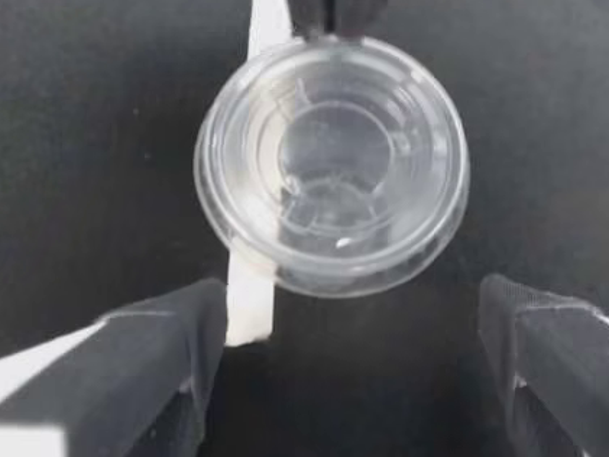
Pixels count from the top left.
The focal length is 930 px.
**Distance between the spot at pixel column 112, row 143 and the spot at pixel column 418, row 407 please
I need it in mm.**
The direct distance between the spot at pixel column 112, row 143 and the spot at pixel column 418, row 407 works out to 80 mm.

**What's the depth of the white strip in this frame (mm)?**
The white strip has a depth from the camera of 176 mm.

